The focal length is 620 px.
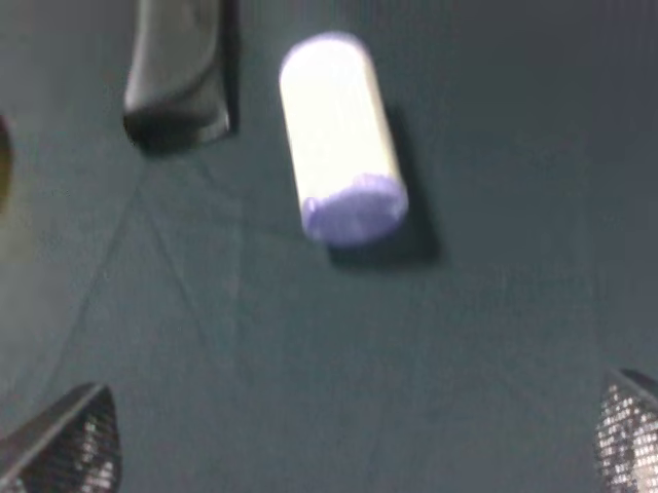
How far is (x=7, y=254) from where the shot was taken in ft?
1.240

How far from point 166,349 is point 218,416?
49mm

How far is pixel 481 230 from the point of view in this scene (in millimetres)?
369

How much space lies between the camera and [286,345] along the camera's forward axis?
346mm

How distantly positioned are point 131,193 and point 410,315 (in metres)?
0.188

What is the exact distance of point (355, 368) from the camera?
0.339 meters

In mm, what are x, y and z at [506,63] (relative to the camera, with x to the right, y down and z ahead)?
(116, -123, 420)

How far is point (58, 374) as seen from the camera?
34.6cm

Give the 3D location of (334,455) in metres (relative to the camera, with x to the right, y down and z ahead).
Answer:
(0.002, 0.107, 0.322)

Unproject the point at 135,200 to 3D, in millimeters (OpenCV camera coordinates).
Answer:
(-121, -29, 390)

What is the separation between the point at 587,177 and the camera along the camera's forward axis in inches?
14.96

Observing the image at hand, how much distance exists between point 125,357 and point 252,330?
0.071 meters

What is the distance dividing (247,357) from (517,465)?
0.150 metres

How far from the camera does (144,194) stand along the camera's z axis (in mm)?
391

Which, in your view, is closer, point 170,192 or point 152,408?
point 152,408

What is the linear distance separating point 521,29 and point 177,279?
28.4 cm

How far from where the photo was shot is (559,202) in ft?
1.226

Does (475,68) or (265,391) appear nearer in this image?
(265,391)

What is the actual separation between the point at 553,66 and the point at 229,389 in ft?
0.957

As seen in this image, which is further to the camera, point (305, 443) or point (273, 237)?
point (273, 237)

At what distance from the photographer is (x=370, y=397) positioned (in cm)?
33.3
